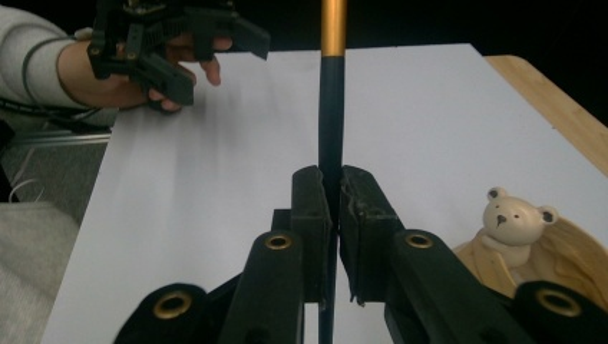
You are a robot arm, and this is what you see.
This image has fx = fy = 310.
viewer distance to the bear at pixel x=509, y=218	0.160 meters
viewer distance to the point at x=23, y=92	0.311 meters
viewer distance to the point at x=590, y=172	0.325 meters
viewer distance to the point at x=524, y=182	0.311 meters
